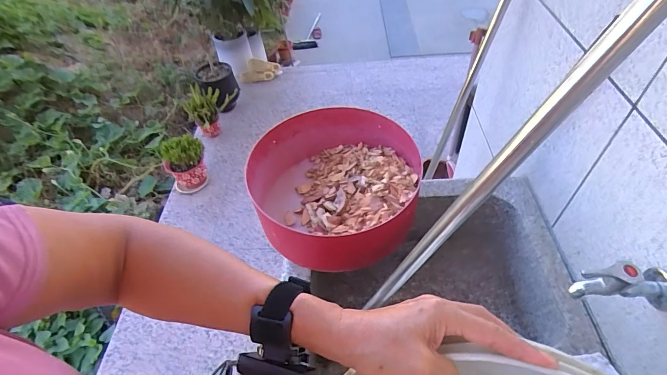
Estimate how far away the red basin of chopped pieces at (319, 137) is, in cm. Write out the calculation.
Edge pixels: (244, 178), (421, 178)
Physical size ≈ 37.3 cm
Apparent size = 421 - 244 = 177 px
Focal length ≈ 360 px
Depth = focal length · physical size / apparent size = 360 · 37.3 / 177 = 75.9 cm
